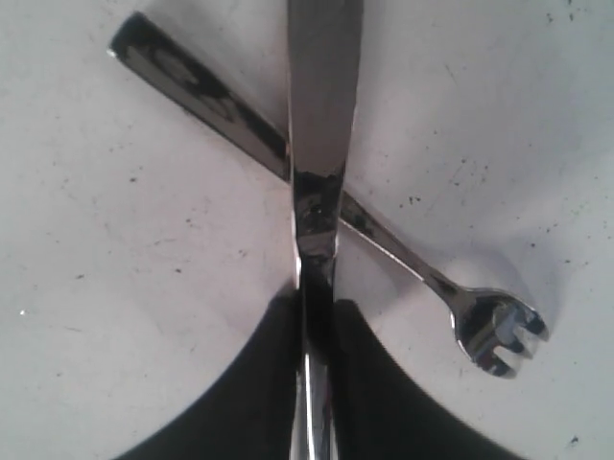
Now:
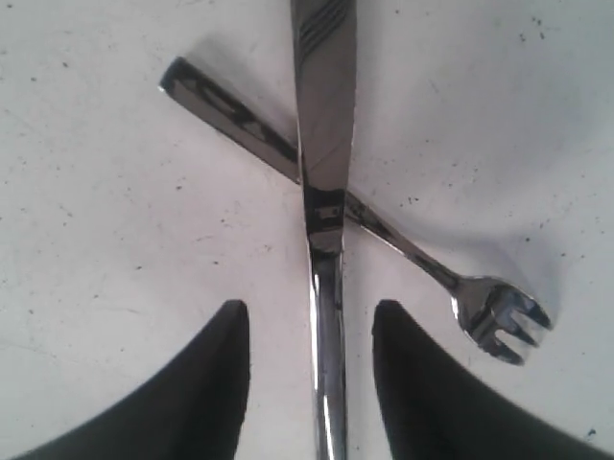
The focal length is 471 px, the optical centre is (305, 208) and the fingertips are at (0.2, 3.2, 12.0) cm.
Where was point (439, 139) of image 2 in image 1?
[448, 131]
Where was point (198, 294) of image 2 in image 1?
[155, 309]
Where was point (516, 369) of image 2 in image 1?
[507, 382]
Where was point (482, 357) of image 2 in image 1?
[473, 371]
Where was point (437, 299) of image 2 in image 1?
[434, 311]
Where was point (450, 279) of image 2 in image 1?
[448, 289]
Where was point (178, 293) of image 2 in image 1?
[131, 307]
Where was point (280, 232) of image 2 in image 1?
[259, 235]
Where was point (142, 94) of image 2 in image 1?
[87, 59]
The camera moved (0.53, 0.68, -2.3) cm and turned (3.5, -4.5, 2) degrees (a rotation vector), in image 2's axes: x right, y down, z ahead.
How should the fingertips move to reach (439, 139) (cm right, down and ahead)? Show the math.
Same point in image 1: (448, 131)
Lens distortion: small
With the camera's turn undone = (448, 131) rotated by (-3.5, 4.5, -2) degrees = (486, 153)
Shift in x = 486 - 439 = 47 px
Pixels from centre = 486 - 305 = 181 px
Depth = (focal length · move right - pixels from centre · move ahead) / shift = (471 · 0.53 - 181 · (-2.3)) / 47 = (249.63 - (-416.3)) / 47 = 665.93 / 47 = 14.2 cm
Right of the camera = (x - centre x) · depth / focal length = (439 - 305) · 14.2 / 471 = 4.0 cm
Down from the camera = (y - centre y) · depth / focal length = (139 - 208) · 14.2 / 471 = -2.1 cm
Offset = (right, down, depth) - fingertips = (4.0, -2.1, 14.2) - (0.2, 3.2, 12.0) = (3.8, -5.3, 2.2) cm
Between the fingers? no
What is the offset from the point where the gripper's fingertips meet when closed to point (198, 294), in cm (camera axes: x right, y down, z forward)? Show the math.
Same point in image 1: (155, 309)
Lens distortion: small
With the camera's turn undone = (155, 309) rotated by (-3.5, 4.5, -2) degrees = (197, 342)
Shift in y = 342 - 294 = 48 px
Pixels from centre = 342 - 208 = 134 px
Depth = (focal length · move down - pixels from centre · move ahead) / shift = (471 · 0.68 - 134 · (-2.3)) / 48 = (320.28 - (-308.2)) / 48 = 628.48 / 48 = 13.1 cm
Right of the camera = (x - centre x) · depth / focal length = (198 - 305) · 13.1 / 471 = -3.0 cm
Down from the camera = (y - centre y) · depth / focal length = (294 - 208) · 13.1 / 471 = 2.4 cm
Offset = (right, down, depth) - fingertips = (-3.0, 2.4, 13.1) - (0.2, 3.2, 12.0) = (-3.2, -0.8, 1.1) cm
Between the fingers? maybe
